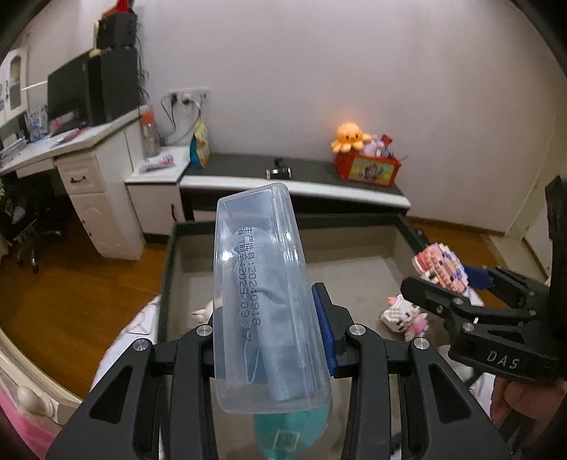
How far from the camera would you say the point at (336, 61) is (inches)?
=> Somewhere near 33.1 inches.
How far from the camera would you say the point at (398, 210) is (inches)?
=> Somewhere near 40.9 inches.
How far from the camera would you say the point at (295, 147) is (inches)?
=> Somewhere near 46.9 inches.
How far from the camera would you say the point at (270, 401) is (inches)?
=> Somewhere near 2.2 inches.
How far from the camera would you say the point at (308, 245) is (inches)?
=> Somewhere near 10.2 inches.
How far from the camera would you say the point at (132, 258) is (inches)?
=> Somewhere near 40.9 inches.
